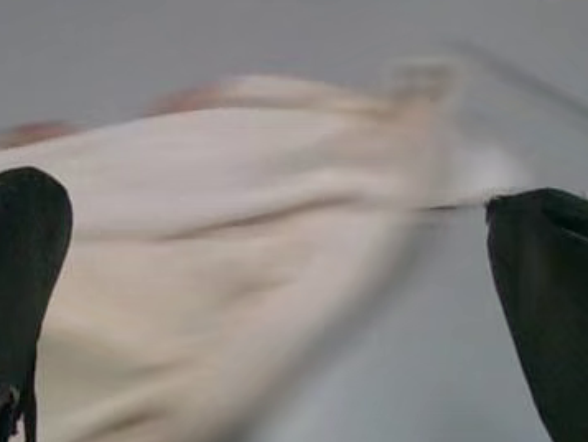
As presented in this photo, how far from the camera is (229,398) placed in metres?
0.199

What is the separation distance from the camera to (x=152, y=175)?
26.0 centimetres

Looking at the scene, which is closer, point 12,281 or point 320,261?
point 12,281

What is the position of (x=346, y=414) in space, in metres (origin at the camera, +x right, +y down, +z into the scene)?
(0.015, 0.058, 0.208)

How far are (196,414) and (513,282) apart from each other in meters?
0.122

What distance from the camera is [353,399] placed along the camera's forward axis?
0.695ft

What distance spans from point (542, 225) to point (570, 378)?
0.061 feet

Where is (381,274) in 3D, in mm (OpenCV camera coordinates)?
(31, 19, 247)

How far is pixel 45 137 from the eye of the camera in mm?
319

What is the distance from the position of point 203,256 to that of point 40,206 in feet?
0.473

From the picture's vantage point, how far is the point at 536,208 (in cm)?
9.0

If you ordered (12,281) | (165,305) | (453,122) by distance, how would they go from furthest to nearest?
(453,122)
(165,305)
(12,281)

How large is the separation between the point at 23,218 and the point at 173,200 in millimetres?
170

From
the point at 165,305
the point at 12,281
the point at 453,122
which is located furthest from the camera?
the point at 453,122

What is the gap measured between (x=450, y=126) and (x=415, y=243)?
0.060 meters

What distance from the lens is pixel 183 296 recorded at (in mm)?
216

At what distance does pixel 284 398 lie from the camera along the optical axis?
0.211m

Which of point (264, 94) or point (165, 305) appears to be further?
point (264, 94)

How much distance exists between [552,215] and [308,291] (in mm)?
146

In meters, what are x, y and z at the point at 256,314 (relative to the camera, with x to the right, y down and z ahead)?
(-0.013, 0.030, 0.218)

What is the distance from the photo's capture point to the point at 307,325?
0.721 ft

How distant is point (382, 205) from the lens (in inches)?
10.33
